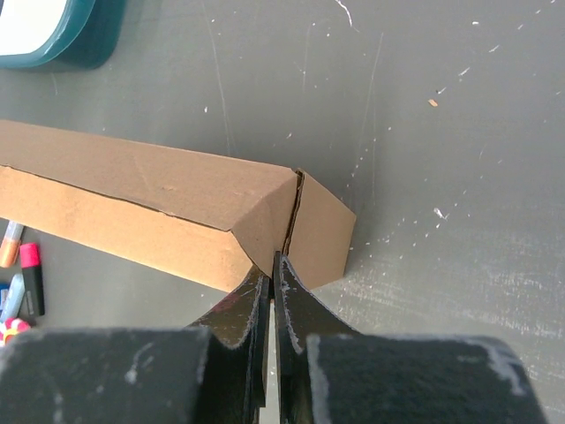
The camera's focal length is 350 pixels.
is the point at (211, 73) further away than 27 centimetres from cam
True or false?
true
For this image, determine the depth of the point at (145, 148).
21.1 centimetres
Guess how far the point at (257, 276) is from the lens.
11.9 centimetres
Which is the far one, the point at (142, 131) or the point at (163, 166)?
the point at (142, 131)
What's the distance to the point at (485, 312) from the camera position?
27.4 centimetres
